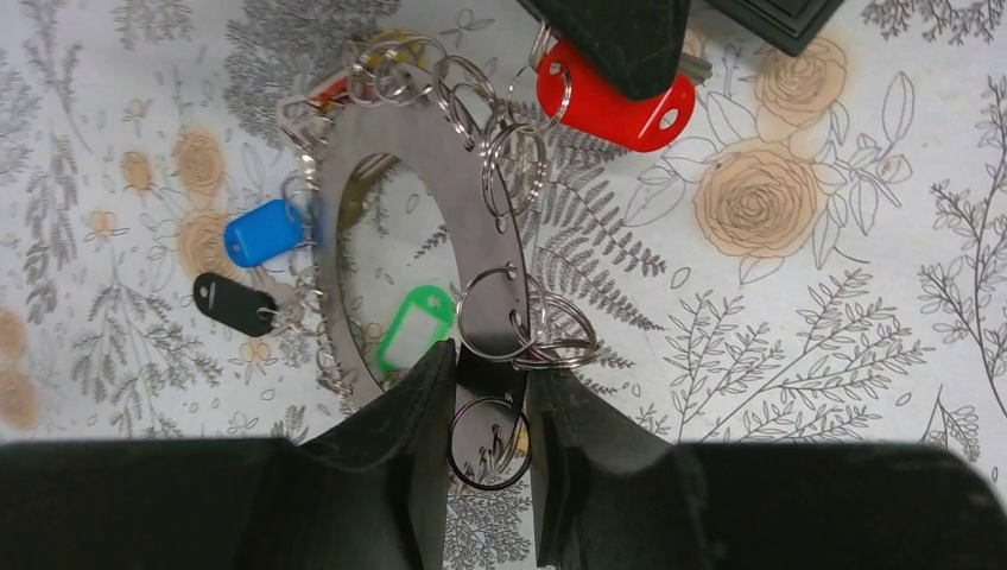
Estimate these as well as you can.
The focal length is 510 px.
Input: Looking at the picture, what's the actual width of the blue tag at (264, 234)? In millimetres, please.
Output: 21 mm or so.
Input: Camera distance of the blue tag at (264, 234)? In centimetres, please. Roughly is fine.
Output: About 22 cm.
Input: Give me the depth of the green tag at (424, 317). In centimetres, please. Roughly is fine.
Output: That's 22 cm.
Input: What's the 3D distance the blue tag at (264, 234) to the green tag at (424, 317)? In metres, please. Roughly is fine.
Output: That's roughly 0.08 m.
